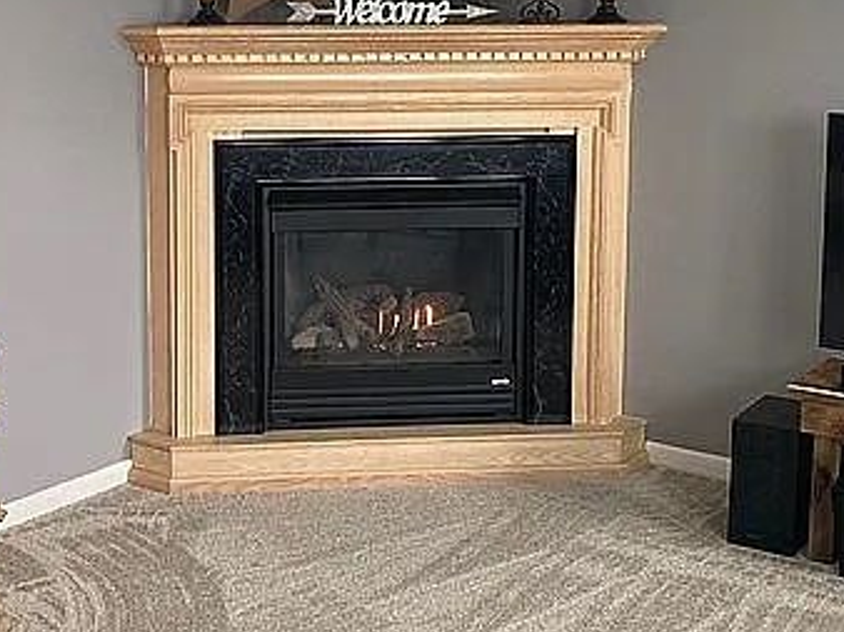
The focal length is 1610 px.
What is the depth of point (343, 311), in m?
5.281
